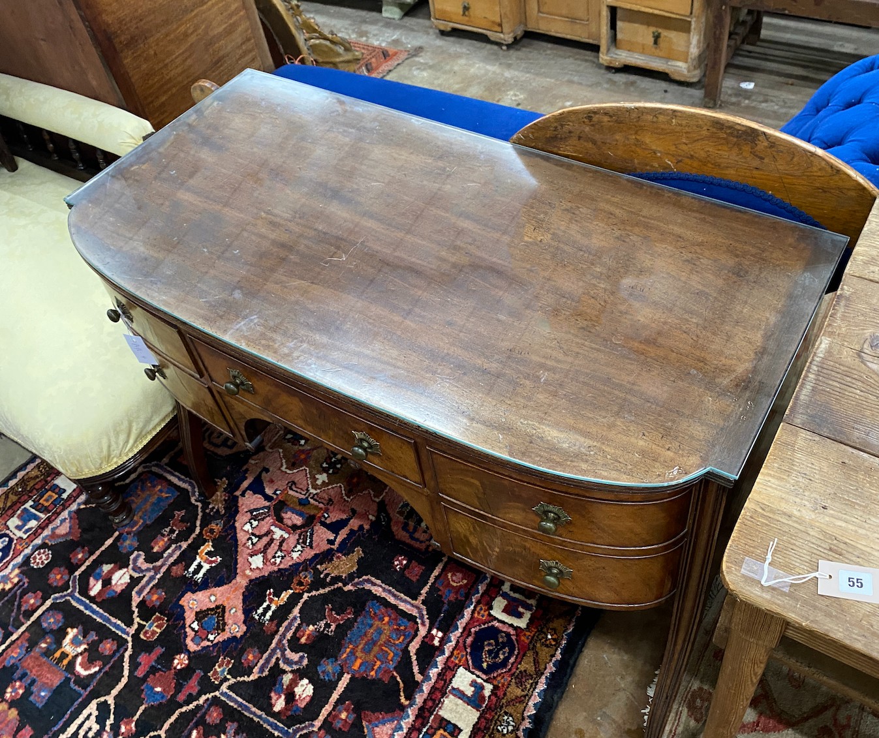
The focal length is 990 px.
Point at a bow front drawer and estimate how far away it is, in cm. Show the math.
Pixel: (566, 507)
Edge pixels: (438, 481), (686, 529)
Apparent size = sqrt((686 - 438)^2 + (529 - 481)^2) = 253 px
Physical size: about 31.7 cm
Depth = focal length * physical size / apparent size = 990 * 31.7 / 253 = 124.0 cm
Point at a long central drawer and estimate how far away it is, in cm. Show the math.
Pixel: (313, 415)
Edge pixels: (195, 346), (420, 469)
Apparent size = sqrt((420 - 195)^2 + (469 - 346)^2) = 256 px
Physical size: about 36.3 cm
Depth = focal length * physical size / apparent size = 990 * 36.3 / 256 = 140.4 cm
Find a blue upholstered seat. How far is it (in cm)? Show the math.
Pixel: (417, 101)
Edge pixels: (277, 70), (535, 119)
Apparent size = sqrt((535 - 277)^2 + (119 - 70)^2) = 263 px
Physical size: about 56.1 cm
Depth = focal length * physical size / apparent size = 990 * 56.1 / 263 = 211.2 cm
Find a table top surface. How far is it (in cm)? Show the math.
Pixel: (464, 282)
Edge pixels: (90, 182), (786, 367)
Apparent size = sqrt((786 - 90)^2 + (367 - 182)^2) = 720 px
Physical size: about 97.5 cm
Depth = focal length * physical size / apparent size = 990 * 97.5 / 720 = 134.1 cm
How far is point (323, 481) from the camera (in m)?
1.987
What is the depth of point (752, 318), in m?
1.239
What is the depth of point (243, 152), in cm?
158.8
